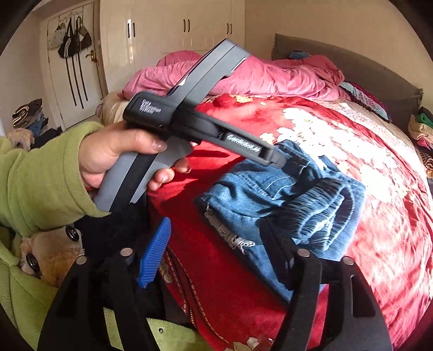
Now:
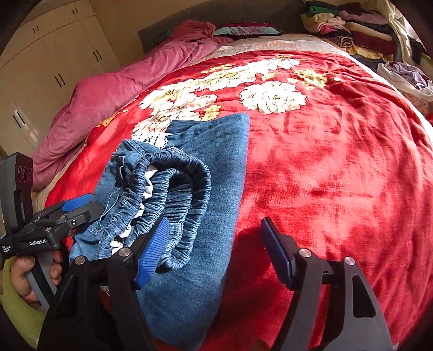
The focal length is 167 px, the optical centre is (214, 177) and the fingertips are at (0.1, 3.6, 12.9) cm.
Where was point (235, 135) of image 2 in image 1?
[361, 197]
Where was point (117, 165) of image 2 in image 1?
[294, 160]
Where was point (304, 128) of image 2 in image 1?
[384, 218]
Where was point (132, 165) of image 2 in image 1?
[318, 174]
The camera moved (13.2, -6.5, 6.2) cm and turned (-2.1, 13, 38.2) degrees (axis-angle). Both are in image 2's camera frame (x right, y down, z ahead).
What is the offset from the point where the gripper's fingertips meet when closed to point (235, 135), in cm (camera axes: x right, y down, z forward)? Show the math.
Same point in image 1: (361, 197)
Lens distortion: too large to triangulate
Depth ≈ 16.1 cm
Right of the camera ≈ 2.0 cm
Down from the camera ≈ -4.2 cm
From the fingertips = (right, down, depth) − fingertips = (2.0, -4.2, 16.1) − (0.1, 3.6, 12.9) = (1.9, -7.8, 3.2) cm
Between the fingers? no
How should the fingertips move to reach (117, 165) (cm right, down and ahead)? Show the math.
Same point in image 1: (294, 160)
Lens distortion: too large to triangulate
Depth ≈ 17.0 cm
Right of the camera ≈ -11.3 cm
Down from the camera ≈ -1.4 cm
From the fingertips = (right, down, depth) − fingertips = (-11.3, -1.4, 17.0) − (0.1, 3.6, 12.9) = (-11.4, -5.0, 4.1) cm
Between the fingers? no
